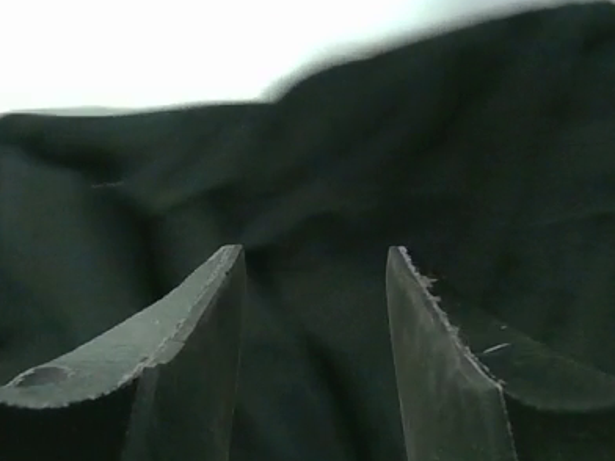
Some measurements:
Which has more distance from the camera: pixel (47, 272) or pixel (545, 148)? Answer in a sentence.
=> Between pixel (545, 148) and pixel (47, 272), the more distant from the lens is pixel (47, 272).
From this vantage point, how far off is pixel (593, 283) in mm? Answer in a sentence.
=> Seen from the camera, pixel (593, 283) lies at a depth of 212mm.
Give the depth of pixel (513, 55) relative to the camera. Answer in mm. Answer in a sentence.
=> The distance from the camera to pixel (513, 55) is 197mm.
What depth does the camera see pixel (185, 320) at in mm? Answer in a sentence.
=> The estimated depth of pixel (185, 320) from the camera is 98mm.
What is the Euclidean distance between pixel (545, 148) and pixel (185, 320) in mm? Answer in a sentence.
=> The distance from pixel (545, 148) to pixel (185, 320) is 152mm.
